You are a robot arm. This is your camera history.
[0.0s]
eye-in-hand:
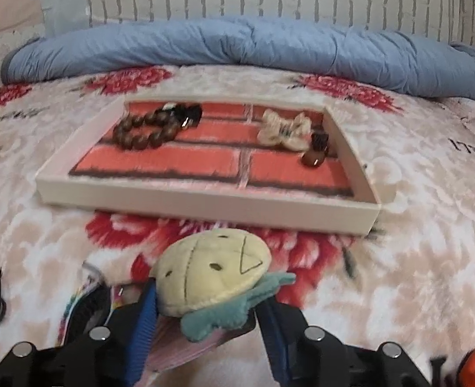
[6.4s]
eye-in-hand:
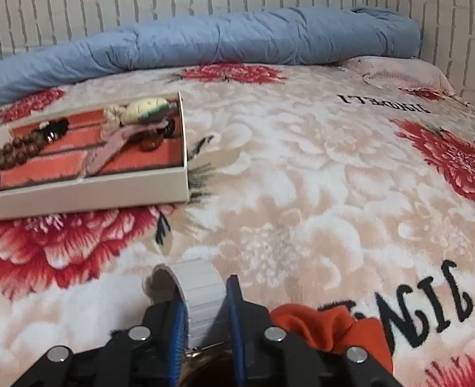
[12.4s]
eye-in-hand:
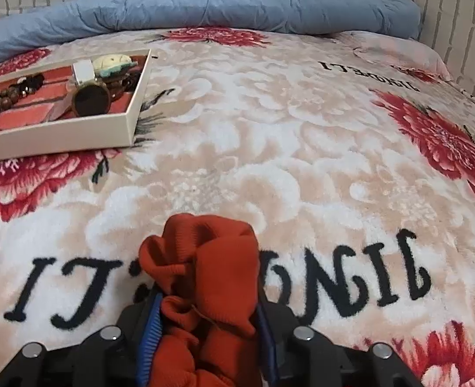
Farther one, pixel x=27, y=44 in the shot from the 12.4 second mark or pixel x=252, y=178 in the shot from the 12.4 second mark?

Pixel x=27, y=44 in the shot from the 12.4 second mark

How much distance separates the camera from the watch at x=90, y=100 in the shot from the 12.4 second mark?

Roughly 0.234m

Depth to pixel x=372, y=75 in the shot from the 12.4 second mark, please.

Roughly 0.503m

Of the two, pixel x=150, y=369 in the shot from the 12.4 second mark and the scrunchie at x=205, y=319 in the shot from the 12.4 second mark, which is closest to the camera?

Pixel x=150, y=369 in the shot from the 12.4 second mark

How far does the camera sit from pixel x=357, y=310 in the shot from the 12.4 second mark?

Roughly 0.133m

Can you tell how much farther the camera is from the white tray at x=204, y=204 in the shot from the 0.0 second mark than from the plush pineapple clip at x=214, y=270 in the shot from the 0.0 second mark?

Roughly 0.115m

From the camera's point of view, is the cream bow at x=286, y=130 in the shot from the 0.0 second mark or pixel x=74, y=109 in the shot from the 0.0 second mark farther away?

Pixel x=74, y=109 in the shot from the 0.0 second mark

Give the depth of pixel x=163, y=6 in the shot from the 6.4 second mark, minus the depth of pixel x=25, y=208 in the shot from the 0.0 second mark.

0.707m

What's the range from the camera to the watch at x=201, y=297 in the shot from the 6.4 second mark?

Roughly 0.098m

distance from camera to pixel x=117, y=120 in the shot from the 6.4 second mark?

Roughly 0.328m

